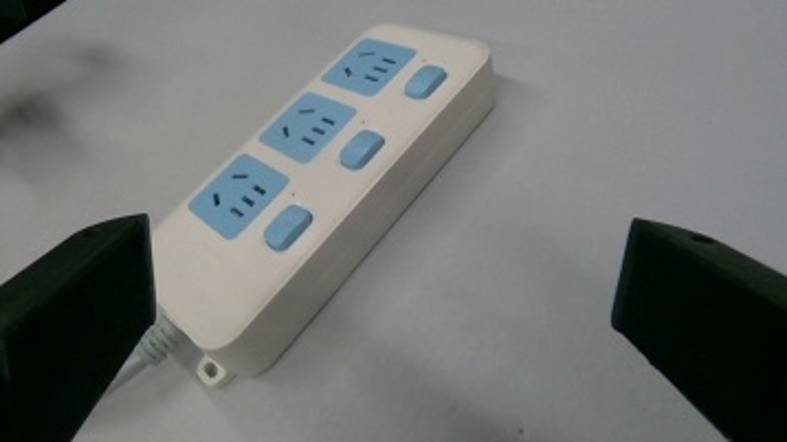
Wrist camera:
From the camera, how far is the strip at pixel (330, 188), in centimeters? Measured from the camera, the strip at pixel (330, 188) is 18.1 cm away.
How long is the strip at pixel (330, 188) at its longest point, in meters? At full length, the strip at pixel (330, 188) measures close to 0.181 m.
